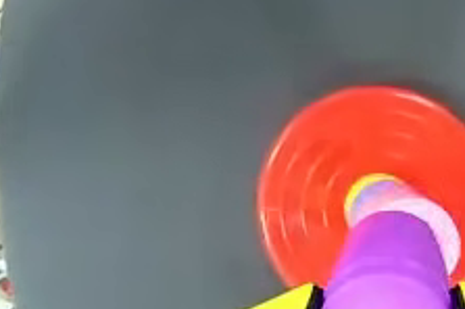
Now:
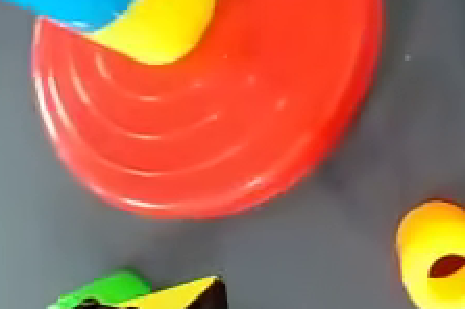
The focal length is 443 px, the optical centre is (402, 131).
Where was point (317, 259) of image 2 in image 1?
out of view
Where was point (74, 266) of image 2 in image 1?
out of view
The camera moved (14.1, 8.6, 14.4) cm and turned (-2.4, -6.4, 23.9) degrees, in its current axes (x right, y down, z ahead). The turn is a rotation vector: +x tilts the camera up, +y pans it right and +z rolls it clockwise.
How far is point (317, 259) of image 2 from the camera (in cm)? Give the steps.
Same point in image 1: out of view, so can't triangulate
Estimated depth: about 17.2 cm
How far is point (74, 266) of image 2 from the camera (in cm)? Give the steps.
Same point in image 1: out of view, so can't triangulate
Estimated depth: about 17.4 cm
